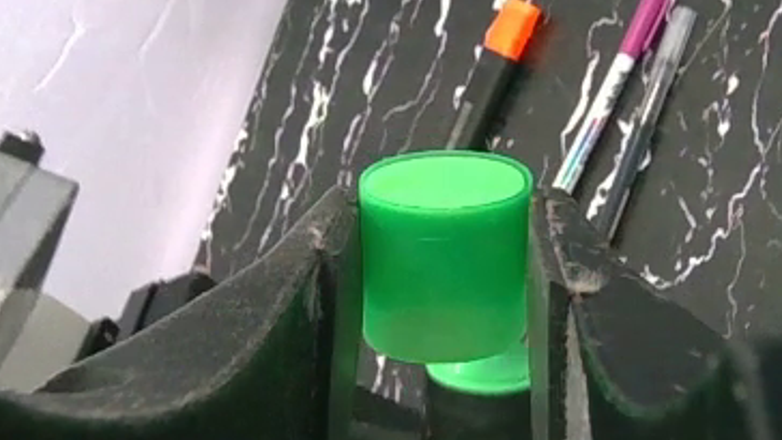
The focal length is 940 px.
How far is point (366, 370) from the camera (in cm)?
56.0
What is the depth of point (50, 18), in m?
0.683
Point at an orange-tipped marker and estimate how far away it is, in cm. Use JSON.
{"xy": [510, 31], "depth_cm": 55.2}
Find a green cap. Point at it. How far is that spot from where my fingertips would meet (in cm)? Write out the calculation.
Where the fingertips would meet: pixel (446, 210), depth ~ 14.9 cm
Green cap: pixel (445, 198), depth ~ 13.4 cm
Forward = object depth - fingertip depth = 13.4 - 14.9 = -1.5 cm
Right of the fingertips ~ 0.1 cm
Down from the fingertips ~ -0.3 cm
Straight-line distance = sqrt(forward**2 + right**2 + down**2) = sqrt((-1.5)**2 + 0.1**2 + (-0.3)**2) = 1.5 cm
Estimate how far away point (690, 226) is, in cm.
44.3
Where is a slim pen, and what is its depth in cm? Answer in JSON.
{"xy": [649, 16], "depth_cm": 49.4}
